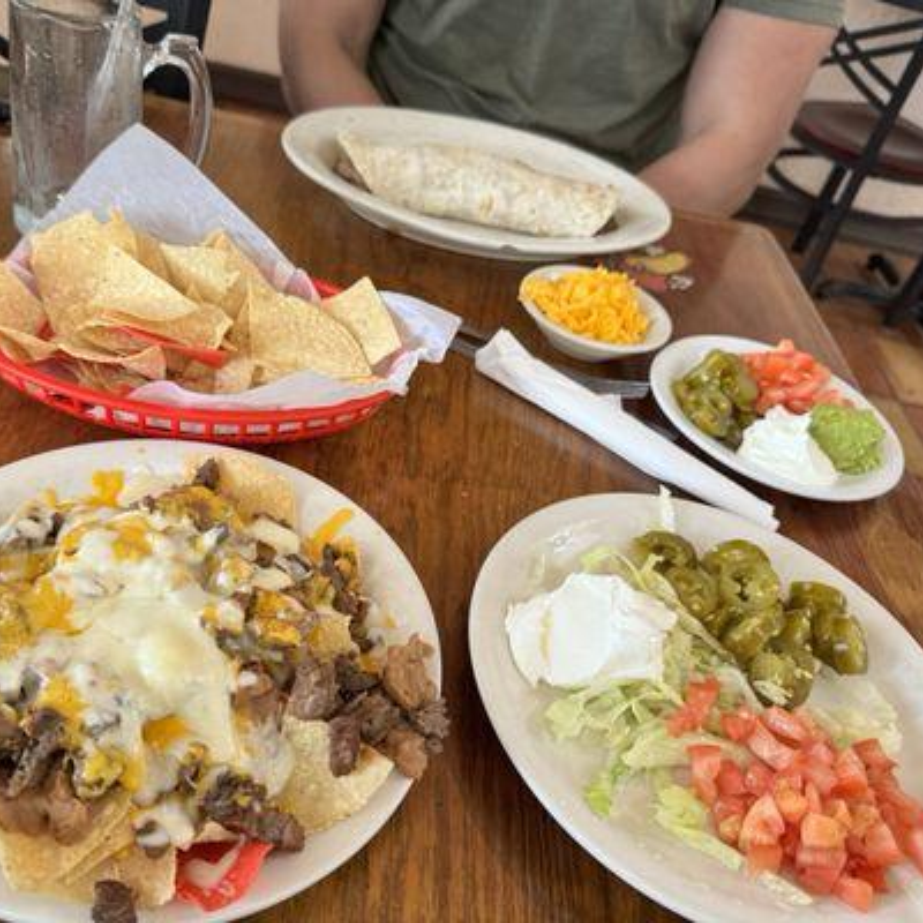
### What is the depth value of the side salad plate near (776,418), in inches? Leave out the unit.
29.6

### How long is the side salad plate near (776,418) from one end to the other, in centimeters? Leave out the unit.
15.5

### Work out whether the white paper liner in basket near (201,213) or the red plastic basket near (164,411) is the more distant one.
white paper liner in basket

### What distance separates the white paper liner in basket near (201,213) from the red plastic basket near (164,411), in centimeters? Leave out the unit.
16.5

